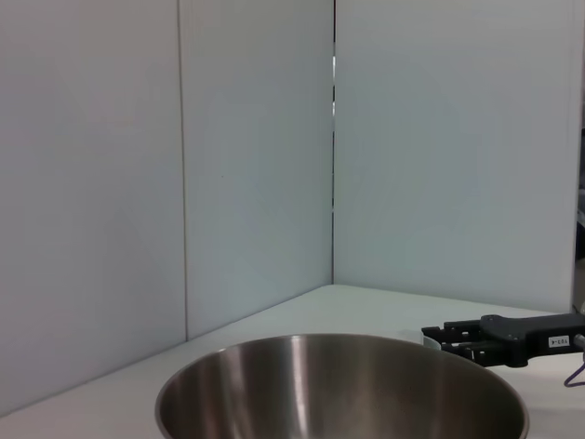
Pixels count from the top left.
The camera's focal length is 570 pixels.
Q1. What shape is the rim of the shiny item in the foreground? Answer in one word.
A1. Round

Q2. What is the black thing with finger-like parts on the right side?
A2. It looks like a robotic gripper.

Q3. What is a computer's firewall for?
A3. It monitors network traffic and blocks connections that aren't allowed.

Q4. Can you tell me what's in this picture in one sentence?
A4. A large metal bowl sits in front of a black robotic gripper on a white surface, with plain pale panels behind them.

Q5. Any idea how far point (x=156, y=100) is from the bowl at (x=341, y=392)? A rough figure will do.
A5. 394 mm

